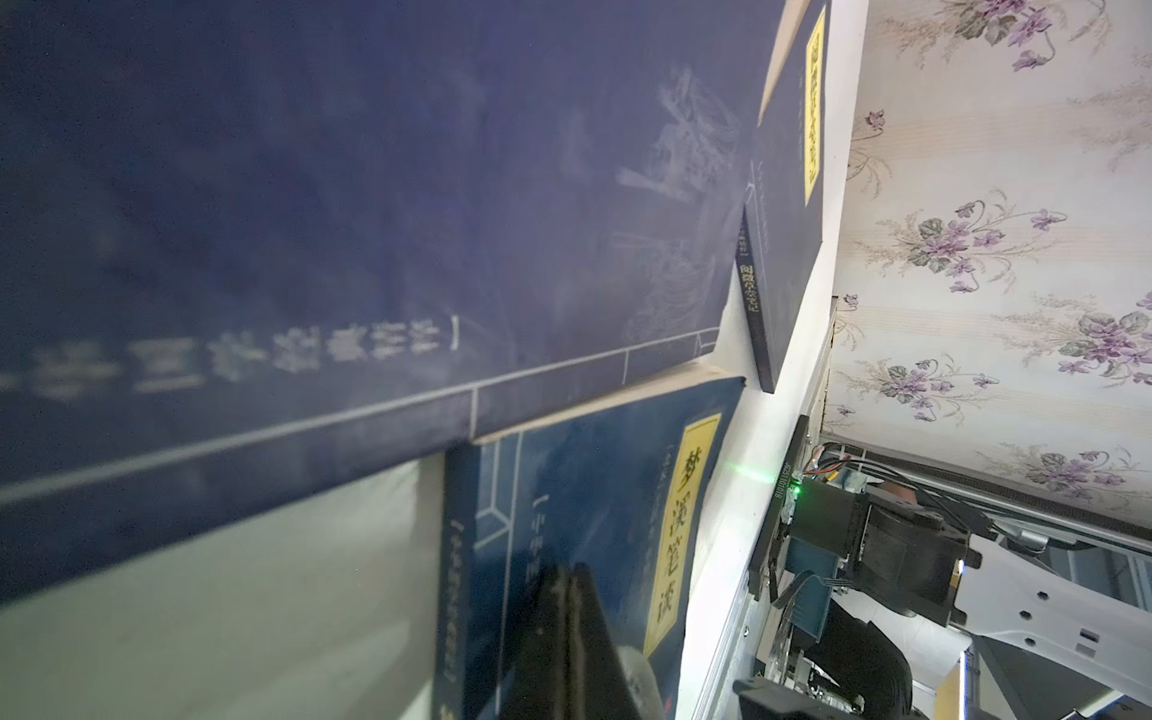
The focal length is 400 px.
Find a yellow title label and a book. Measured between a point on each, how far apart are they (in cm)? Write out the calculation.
Yellow title label: pixel (698, 438), depth ≈ 14.9 cm
Book: pixel (585, 486), depth ≈ 9.7 cm
Gap in the image plane ≈ 4.3 cm
Depth gap = 14.9 - 9.7 = 5.2 cm
Distance = √(gap in the image plane² + depth gap²) = √(4.3² + 5.2²) = 6.7 cm
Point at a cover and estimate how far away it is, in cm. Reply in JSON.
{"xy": [366, 228], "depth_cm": 4.5}
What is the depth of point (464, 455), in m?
0.07
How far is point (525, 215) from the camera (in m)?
0.06
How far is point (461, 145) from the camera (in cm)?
5.0
